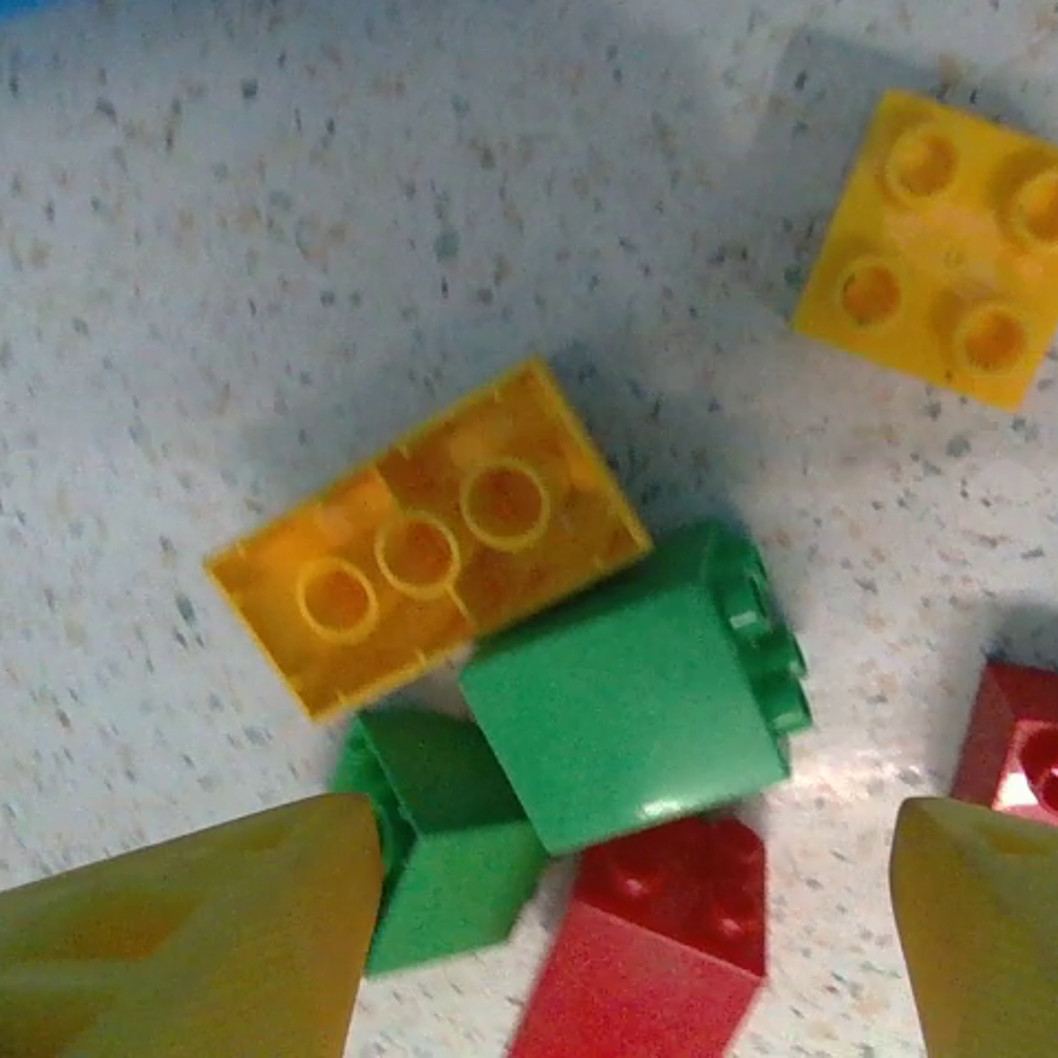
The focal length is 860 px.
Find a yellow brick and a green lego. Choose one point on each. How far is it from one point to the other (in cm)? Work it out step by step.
Yellow brick: pixel (493, 511), depth ≈ 12.5 cm
Green lego: pixel (635, 710), depth ≈ 11.8 cm
Difference in the image plane ≈ 3.4 cm
Depth difference = 12.5 - 11.8 = 0.7 cm
Distance = sqrt(difference in the image plane^2 + depth difference^2) = sqrt(3.4^2 + 0.7^2) = 3.5 cm
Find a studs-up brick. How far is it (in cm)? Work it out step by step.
Position in the image: (654, 970)
Edges: (557, 937), (765, 937)
Size in the image = 765 - 557 = 208 px
Actual size ≈ 3.2 cm
Distance = focal length * actual size / size in the image = 860 * 3.2 / 208 = 13.2 cm
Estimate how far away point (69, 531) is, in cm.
16.2
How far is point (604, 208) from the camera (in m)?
0.13
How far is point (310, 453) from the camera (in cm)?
15.0
